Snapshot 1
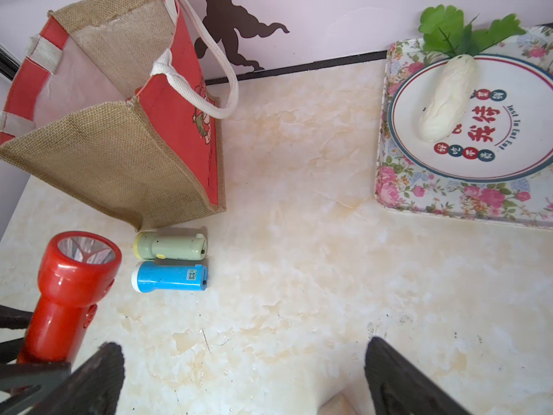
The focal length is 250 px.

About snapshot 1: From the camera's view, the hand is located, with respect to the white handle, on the right.
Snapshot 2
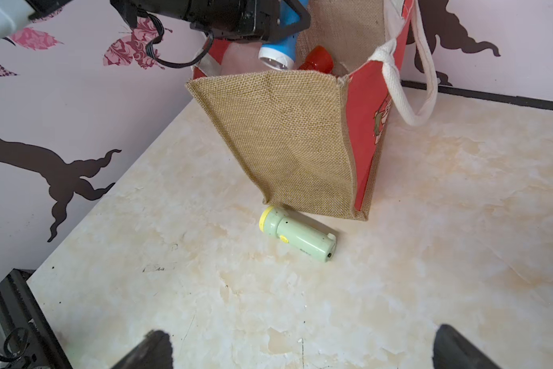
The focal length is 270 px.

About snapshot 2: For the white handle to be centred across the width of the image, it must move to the left.
